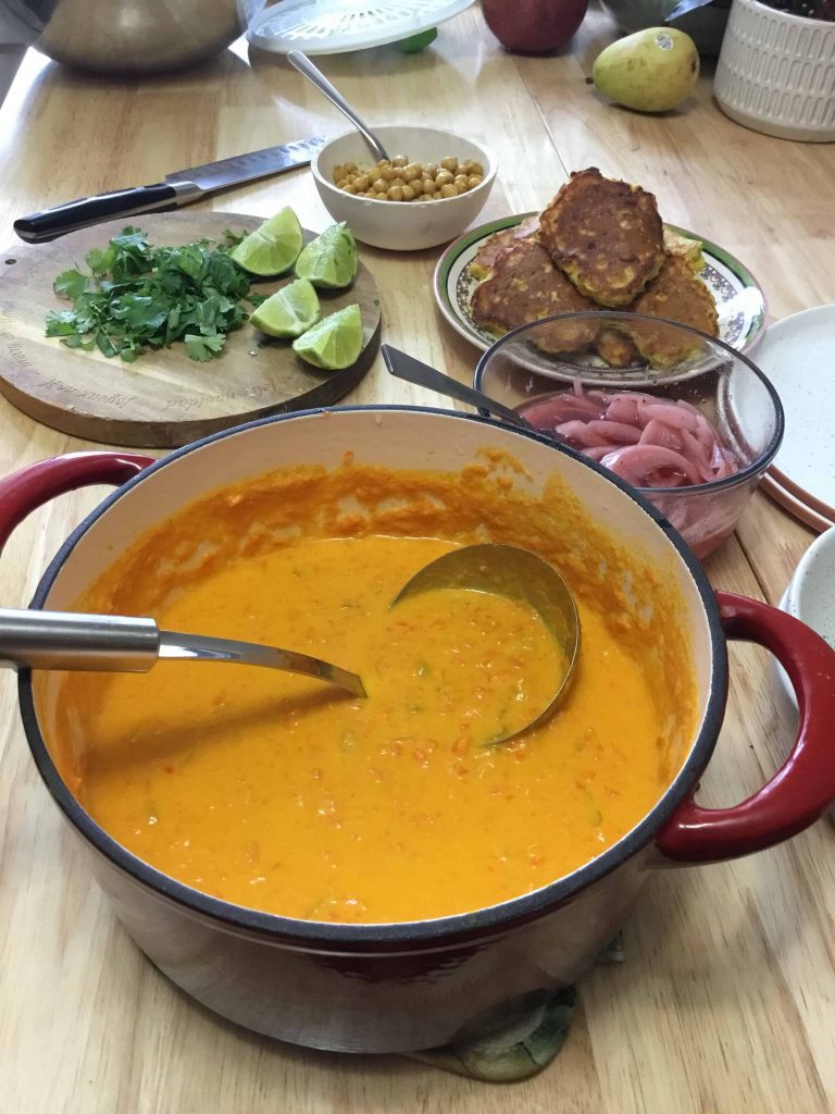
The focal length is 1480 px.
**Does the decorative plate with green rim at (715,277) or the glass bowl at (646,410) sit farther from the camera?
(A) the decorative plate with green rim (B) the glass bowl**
A

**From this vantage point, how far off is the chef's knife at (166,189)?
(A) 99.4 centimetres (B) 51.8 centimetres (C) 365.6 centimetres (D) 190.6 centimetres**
A

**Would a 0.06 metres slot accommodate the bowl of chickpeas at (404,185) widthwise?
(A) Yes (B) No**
B

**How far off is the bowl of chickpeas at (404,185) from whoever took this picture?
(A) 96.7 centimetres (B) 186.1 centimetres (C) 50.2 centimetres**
A

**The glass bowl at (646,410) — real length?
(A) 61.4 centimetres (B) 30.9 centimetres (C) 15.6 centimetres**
C

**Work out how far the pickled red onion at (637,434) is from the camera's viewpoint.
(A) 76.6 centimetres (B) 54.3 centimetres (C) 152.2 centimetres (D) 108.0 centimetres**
A

